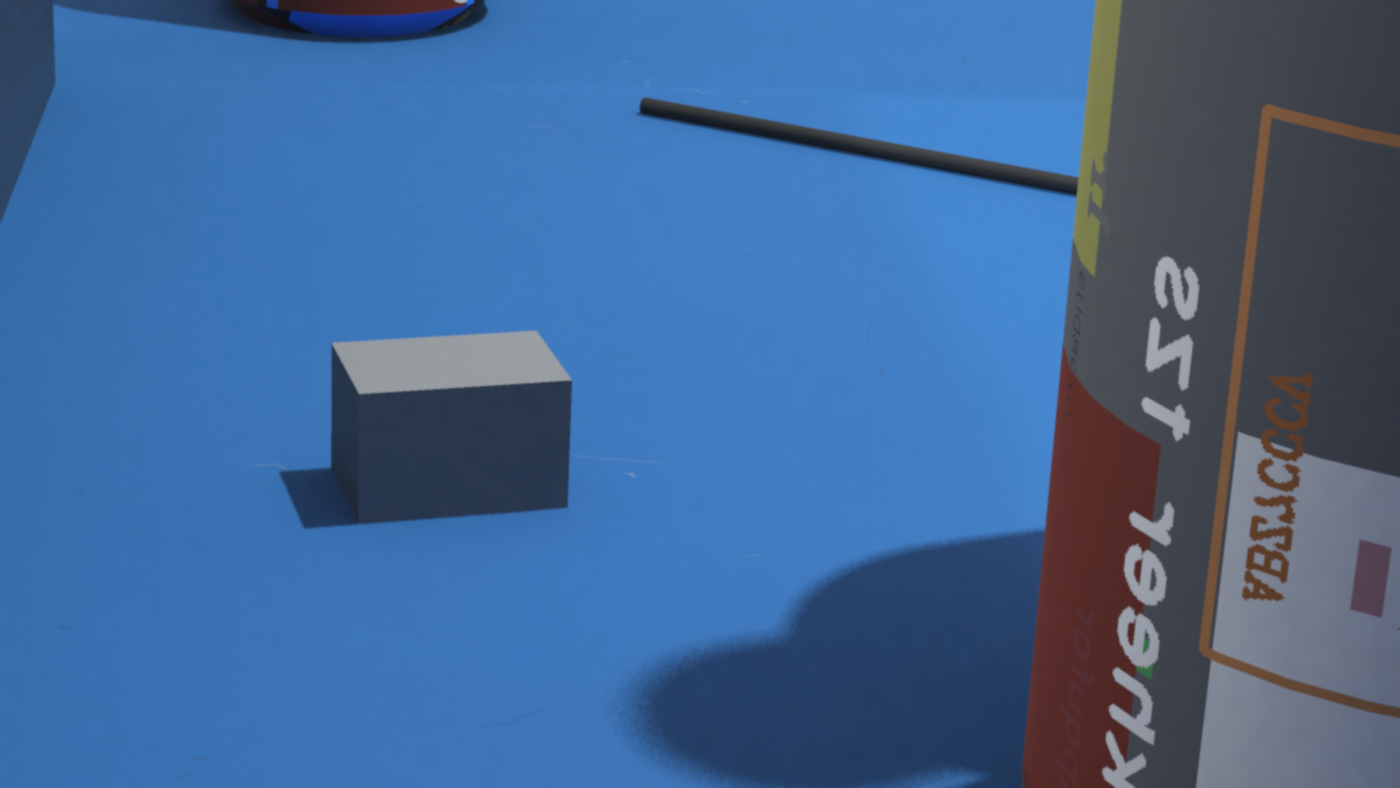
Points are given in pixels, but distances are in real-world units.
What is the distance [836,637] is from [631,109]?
232mm

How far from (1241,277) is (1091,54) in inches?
1.37

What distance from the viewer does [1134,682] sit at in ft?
0.937

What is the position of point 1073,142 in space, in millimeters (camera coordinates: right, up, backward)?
(71, 48, -578)

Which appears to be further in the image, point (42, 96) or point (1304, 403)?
point (42, 96)

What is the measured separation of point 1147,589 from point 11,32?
0.962 feet

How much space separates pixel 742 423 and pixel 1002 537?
0.050m

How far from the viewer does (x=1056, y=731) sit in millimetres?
301

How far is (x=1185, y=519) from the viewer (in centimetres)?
27.6

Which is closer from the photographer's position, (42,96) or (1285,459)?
(1285,459)

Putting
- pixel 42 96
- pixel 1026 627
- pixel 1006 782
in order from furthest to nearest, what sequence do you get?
pixel 42 96
pixel 1026 627
pixel 1006 782

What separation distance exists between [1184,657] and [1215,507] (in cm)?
1.6

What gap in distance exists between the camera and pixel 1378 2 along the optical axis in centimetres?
24.9

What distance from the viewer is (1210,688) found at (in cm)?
27.7

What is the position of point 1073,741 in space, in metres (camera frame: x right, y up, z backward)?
(0.036, -0.034, -0.297)

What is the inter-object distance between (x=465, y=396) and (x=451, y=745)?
66 millimetres

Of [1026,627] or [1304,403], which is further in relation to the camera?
[1026,627]

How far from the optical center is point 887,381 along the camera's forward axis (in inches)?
17.88

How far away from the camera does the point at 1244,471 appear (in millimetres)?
269

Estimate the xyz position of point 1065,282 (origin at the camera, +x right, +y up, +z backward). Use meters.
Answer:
(0.060, 0.018, -0.501)

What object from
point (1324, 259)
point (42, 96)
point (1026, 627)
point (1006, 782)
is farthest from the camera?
point (42, 96)

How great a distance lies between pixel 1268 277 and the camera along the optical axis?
26.3cm

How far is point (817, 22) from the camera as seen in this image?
656mm
